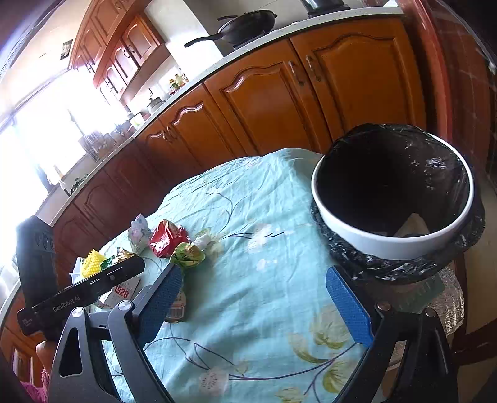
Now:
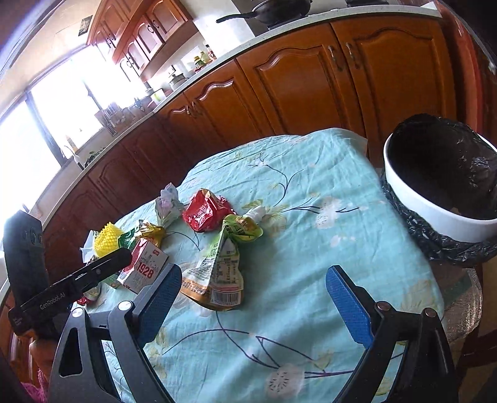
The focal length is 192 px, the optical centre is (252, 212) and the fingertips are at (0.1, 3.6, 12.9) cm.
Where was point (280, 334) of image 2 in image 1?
[208, 342]
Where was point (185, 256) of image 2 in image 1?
[152, 279]
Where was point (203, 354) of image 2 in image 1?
[161, 357]
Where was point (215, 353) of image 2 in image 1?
[168, 357]
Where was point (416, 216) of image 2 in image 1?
[336, 238]
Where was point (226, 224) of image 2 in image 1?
[174, 252]
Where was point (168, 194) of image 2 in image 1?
[138, 225]
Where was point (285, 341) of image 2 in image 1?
[212, 348]
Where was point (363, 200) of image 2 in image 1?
[290, 224]
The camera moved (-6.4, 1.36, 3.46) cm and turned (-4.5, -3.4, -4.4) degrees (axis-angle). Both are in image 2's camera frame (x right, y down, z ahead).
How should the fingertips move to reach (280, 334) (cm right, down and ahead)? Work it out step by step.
Same point in image 1: (208, 342)
Lens distortion: too large to triangulate
Depth by eye ≈ 12.8 cm
Right of the camera ≈ 2.3 cm
Down from the camera ≈ 9.6 cm
Offset = (right, down, depth) − fingertips = (2.3, 9.6, 12.8) − (0.1, 3.6, 12.9) = (2.2, 6.0, -0.1) cm
Would closing now pinch that exact spot? no
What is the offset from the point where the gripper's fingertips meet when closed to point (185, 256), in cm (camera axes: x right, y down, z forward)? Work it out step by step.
Same point in image 1: (152, 279)
Lens distortion: too large to triangulate
Depth by eye ≈ 26.5 cm
Right of the camera ≈ -9.8 cm
Down from the camera ≈ 6.5 cm
Offset = (right, down, depth) − fingertips = (-9.8, 6.5, 26.5) − (0.1, 3.6, 12.9) = (-9.9, 2.9, 13.6) cm
Would closing now pinch that exact spot? no
